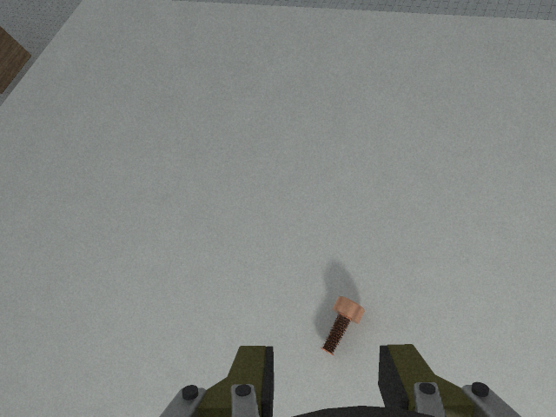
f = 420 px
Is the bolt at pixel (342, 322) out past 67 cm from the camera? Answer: Nope
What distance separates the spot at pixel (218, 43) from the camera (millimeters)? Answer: 526 mm
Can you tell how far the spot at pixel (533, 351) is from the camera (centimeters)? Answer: 28.0 cm
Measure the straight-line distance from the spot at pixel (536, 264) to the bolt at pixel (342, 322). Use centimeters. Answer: 15.0 cm
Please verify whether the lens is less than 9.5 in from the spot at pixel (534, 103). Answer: Nope
